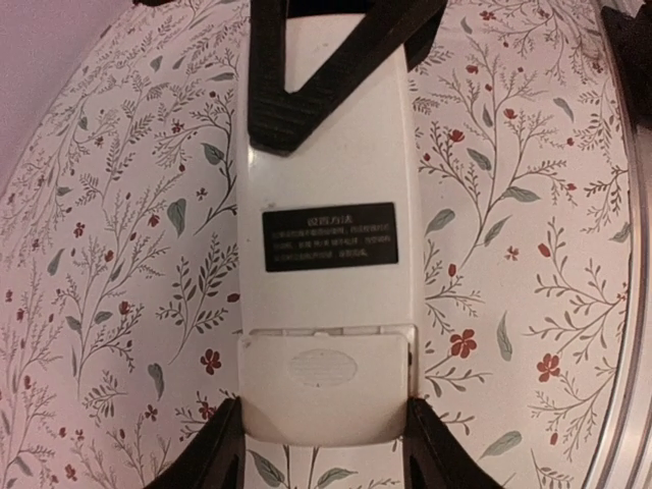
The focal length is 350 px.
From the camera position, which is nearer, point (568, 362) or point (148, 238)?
point (568, 362)

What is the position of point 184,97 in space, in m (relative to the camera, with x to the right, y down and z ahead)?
(-0.141, -0.145, 0.317)

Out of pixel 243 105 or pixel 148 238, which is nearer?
pixel 243 105

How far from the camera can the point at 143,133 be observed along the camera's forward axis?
1.024ft

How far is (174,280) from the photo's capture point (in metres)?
0.250

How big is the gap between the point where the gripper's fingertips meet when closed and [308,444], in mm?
9

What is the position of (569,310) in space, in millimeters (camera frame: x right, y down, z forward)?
(167, 48, 191)

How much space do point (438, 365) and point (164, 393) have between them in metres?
0.193

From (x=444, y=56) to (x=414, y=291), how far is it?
0.275m

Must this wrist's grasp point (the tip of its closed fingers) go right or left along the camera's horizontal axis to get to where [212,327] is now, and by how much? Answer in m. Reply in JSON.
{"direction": "left", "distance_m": 0.078}

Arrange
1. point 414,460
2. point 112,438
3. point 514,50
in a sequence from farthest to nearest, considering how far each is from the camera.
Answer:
point 514,50 → point 112,438 → point 414,460

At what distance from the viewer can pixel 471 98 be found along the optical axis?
0.258m

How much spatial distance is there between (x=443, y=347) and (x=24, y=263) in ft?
1.396

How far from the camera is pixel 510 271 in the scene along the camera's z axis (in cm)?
20.8

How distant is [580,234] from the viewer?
0.205 meters

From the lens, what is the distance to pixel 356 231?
0.094 metres

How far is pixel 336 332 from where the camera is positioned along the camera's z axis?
0.092 m

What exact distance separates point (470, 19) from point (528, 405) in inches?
13.99

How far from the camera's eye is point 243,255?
9.6cm

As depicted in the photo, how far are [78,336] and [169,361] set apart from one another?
107 millimetres

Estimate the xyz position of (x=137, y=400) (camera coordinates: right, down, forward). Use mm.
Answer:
(-143, 125, 222)

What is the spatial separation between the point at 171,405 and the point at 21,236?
0.965 ft

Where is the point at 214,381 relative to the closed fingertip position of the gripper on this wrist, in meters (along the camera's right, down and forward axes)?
(-0.075, 0.045, 0.126)

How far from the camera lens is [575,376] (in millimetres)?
176

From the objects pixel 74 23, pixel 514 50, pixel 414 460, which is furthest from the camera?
pixel 74 23

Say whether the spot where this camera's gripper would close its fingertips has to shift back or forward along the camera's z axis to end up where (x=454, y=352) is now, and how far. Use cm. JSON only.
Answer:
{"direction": "forward", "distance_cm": 10.6}
